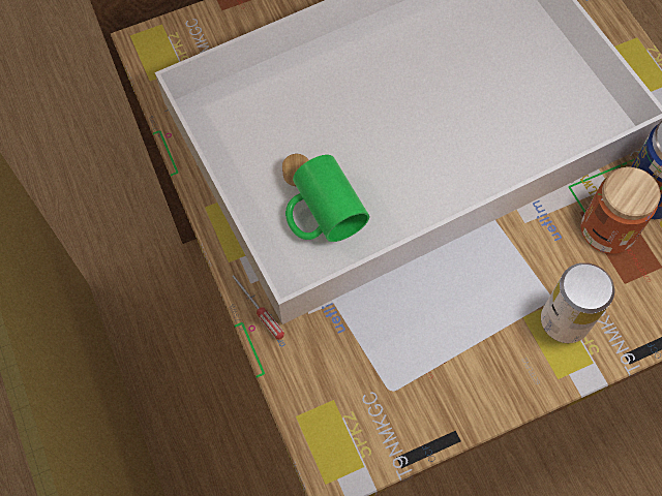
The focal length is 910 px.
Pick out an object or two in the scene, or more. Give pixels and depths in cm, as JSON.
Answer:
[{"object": "jar", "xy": [620, 210], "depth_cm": 114.5}, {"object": "mug", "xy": [327, 200], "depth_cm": 121.2}, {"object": "can", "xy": [577, 302], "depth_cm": 108.9}, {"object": "screwdriver", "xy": [265, 316], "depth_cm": 120.1}]

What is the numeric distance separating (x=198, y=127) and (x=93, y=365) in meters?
0.551

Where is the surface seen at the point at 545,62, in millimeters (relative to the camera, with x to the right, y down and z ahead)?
(326, -282, 1378)

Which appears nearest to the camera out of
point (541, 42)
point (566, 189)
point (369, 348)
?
point (369, 348)

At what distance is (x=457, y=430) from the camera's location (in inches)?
45.27

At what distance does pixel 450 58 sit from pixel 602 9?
0.852 feet

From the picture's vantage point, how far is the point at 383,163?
1307 mm

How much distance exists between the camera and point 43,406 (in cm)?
107.5

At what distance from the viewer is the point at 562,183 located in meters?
1.279

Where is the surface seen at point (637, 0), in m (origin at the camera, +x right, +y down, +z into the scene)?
(0.826, -0.667, 2.447)

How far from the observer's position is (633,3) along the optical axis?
8.014ft

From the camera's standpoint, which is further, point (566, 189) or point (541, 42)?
point (541, 42)

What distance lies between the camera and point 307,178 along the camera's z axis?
1.231 m

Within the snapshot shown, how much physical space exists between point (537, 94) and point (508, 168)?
13.7cm

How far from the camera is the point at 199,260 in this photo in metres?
2.142

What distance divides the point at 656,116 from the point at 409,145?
343 millimetres

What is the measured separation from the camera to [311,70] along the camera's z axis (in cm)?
137.5

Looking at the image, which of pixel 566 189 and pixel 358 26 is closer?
pixel 566 189
